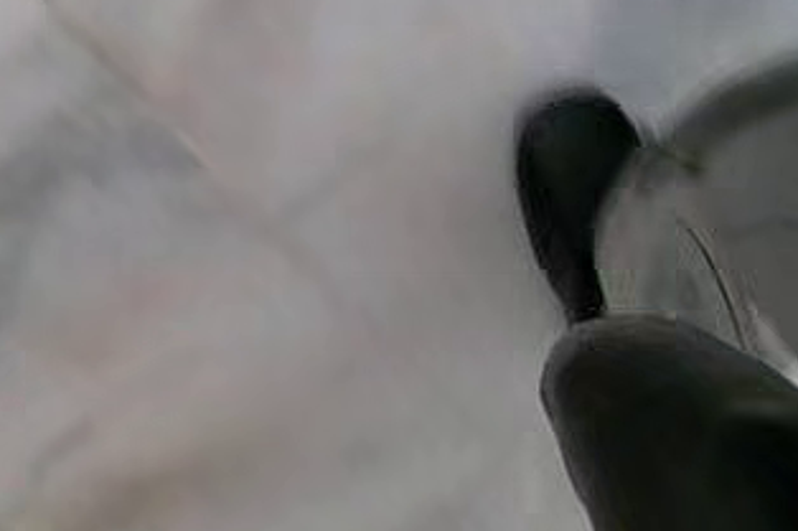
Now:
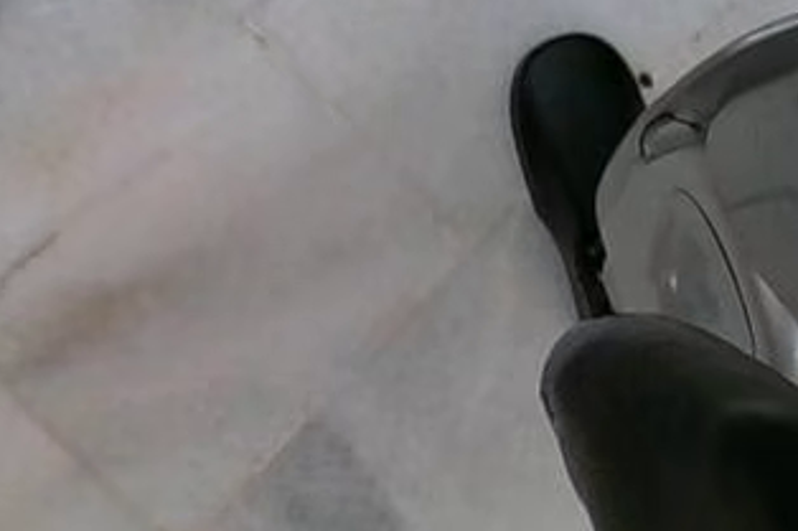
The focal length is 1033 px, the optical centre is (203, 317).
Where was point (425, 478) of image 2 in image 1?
out of view
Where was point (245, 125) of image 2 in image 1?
[275, 329]
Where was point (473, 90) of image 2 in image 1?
[499, 300]
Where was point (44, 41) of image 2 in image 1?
[78, 245]
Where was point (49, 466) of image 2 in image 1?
out of view
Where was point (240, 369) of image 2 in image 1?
out of view
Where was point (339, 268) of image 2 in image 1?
[367, 465]
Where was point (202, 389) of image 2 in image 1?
out of view
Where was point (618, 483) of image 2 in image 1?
on the gripper
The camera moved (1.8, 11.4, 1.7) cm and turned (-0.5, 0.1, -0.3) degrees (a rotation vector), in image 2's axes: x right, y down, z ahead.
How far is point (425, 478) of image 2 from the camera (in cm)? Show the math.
Match in image 1: out of view, so can't triangulate
Depth ~ 62.4 cm
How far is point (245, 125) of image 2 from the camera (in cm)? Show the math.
Match in image 1: (275, 329)
Lens distortion: small
With the camera's turn undone = (275, 329) rotated by (0.5, -0.1, 0.3) degrees = (273, 320)
Parallax in y = 320 - 125 = 195 px
Pixels from centre = 320 - 317 = 3 px
Depth = (focal length * move down - pixels from centre * move ahead) / parallax = (1033 * 11.4 - 3 * 1.7) / 195 = (11776.2 - 5.1) / 195 = 11771.1 / 195 = 60.4 cm
